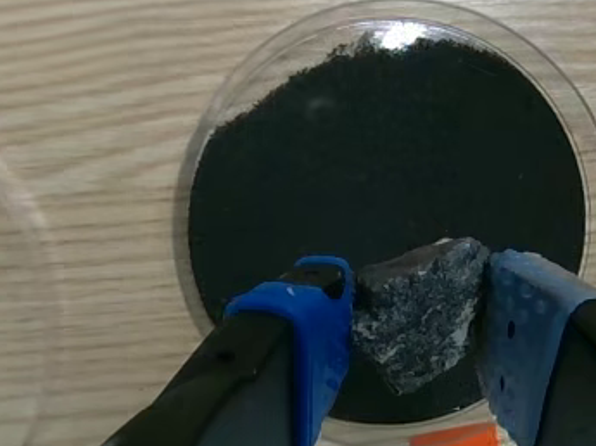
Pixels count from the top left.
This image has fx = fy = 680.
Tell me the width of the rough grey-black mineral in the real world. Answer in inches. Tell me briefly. Somewhere near 0.9in.
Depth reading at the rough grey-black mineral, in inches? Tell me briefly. Looks like 5.2in.
